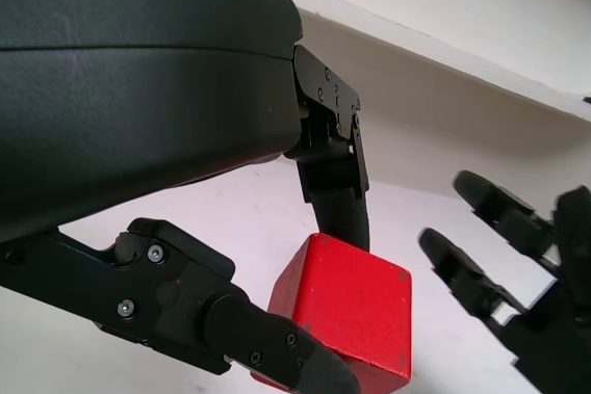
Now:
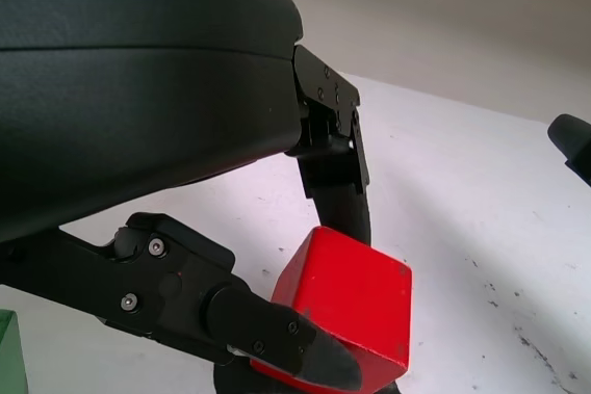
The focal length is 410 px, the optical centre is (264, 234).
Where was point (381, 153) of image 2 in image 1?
[293, 239]
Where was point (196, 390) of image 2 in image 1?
out of view
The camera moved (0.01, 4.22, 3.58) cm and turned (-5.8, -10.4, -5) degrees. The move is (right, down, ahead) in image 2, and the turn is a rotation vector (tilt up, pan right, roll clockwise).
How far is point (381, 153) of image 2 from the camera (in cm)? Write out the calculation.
Same point in image 1: (293, 239)
Lens distortion: small
Corrected for the turn = (293, 239) rotated by (5.8, 10.4, 5) degrees = (371, 203)
Parallax in y = 203 - 153 = 50 px
Pixels from centre = 203 - 234 = -31 px
Depth = (focal length * move down - pixels from centre * move ahead) / parallax = (410 * 4.22 - (-31) * 3.58) / 50 = (1730.2 - (-110.98)) / 50 = 1841.18 / 50 = 36.8 cm
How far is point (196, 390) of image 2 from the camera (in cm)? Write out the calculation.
Same point in image 1: out of view, so can't triangulate
Estimated depth ~ 15.1 cm
